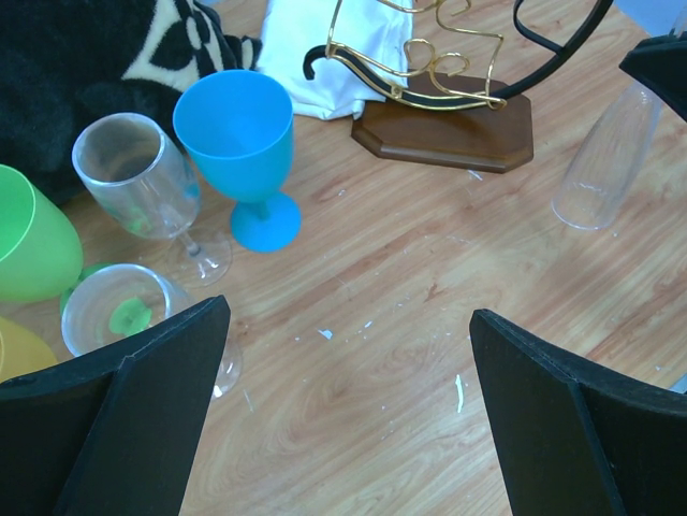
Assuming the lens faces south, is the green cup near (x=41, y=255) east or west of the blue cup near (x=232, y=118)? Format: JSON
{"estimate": "east"}
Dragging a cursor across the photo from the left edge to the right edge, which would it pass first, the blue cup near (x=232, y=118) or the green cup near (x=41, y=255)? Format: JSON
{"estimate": "the green cup"}
